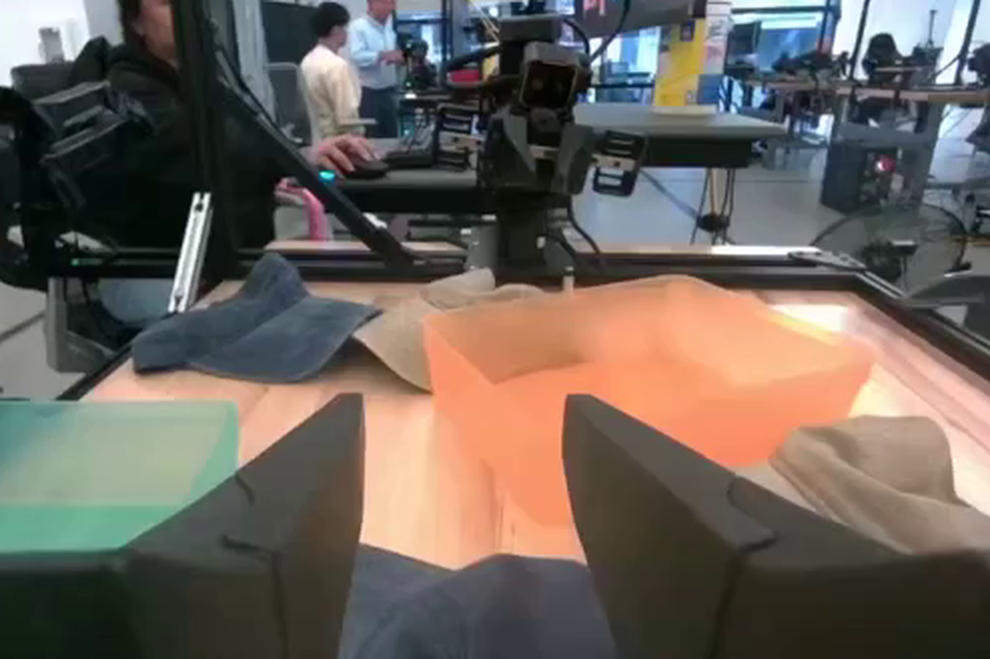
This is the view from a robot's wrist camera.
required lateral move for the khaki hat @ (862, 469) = right
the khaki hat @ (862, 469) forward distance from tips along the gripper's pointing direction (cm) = 18.1
